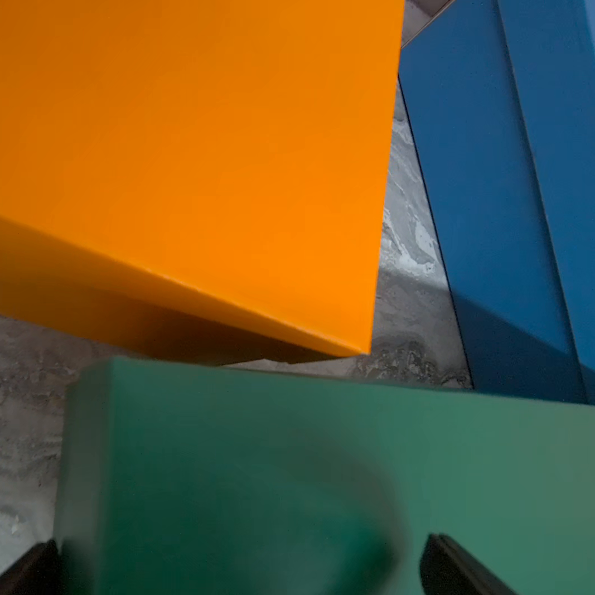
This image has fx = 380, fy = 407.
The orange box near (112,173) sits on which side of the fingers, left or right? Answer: left
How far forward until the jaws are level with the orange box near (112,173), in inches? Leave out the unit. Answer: 0.7
